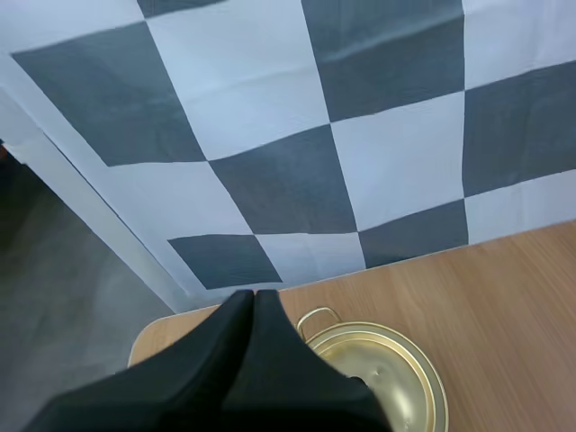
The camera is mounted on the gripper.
### Between the point at (562, 337) and the pot @ (383, 377), what's the distance (centimetres)? Round it. Tell me briefly.
Straight line: 22 centimetres.

### Of the point at (20, 377) and the point at (373, 57), which sits deeper in the scene? Answer in a sentence.
The point at (20, 377) sits farther back.

### Estimate the true distance between the point at (14, 173) and the point at (373, 57). [centimetres] Round it. Tell me briefly.
Looks like 348 centimetres.

### The point at (14, 173) — depth (centimetres)? Round it. Answer in a sentence.
I'd say 288 centimetres.

### Taking the pot @ (383, 377) as the closer one, how much farther is the point at (401, 186) (centimetres)? Round it. Tell me briefly.
Roughly 9 centimetres farther from the camera.

### How far does the point at (130, 231) lie from the point of view of this shot (centimetres)? Round it. Answer in a sentence.
It's about 56 centimetres away.

### At what distance from the camera does the point at (71, 225) appear (centimetres)? Round it. Answer in a sentence.
I'd say 213 centimetres.

### Tell me the distance between the point at (130, 231) and the point at (71, 225). [centimetres] Round it. Tell me briefly.
Best guess: 192 centimetres.

